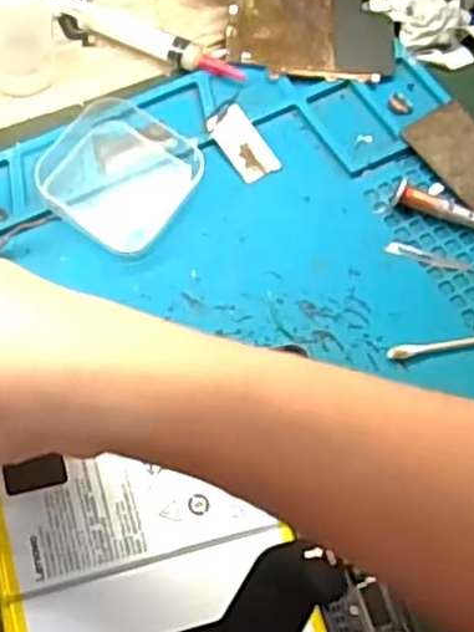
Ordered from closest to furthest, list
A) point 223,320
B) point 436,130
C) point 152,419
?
point 152,419, point 223,320, point 436,130

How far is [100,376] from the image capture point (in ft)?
0.666

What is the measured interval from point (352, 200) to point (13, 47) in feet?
0.597

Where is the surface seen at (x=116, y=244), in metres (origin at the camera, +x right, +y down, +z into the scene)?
(-0.055, -0.032, 0.360)

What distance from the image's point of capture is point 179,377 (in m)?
0.204

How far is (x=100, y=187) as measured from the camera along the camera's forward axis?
1.209ft

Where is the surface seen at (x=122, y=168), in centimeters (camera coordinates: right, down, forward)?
(-5.4, -7.0, 37.6)

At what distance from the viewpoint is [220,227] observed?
371 millimetres

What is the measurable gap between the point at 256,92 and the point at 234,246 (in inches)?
3.51

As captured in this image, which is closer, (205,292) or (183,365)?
(183,365)

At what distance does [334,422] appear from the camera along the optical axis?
7.88 inches

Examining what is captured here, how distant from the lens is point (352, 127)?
0.404 metres

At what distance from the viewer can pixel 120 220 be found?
14.31 inches

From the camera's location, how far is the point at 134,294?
0.352 meters

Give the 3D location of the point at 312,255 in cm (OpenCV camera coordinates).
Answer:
(3.3, -2.7, 37.0)

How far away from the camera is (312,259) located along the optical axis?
36.9cm

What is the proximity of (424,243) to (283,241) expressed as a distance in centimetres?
6.5

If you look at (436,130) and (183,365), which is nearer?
(183,365)

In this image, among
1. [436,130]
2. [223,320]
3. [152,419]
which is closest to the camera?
[152,419]

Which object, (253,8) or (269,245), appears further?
(253,8)

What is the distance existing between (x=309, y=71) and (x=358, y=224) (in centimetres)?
8.8

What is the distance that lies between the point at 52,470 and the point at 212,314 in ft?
0.319

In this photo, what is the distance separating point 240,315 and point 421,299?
0.264 ft
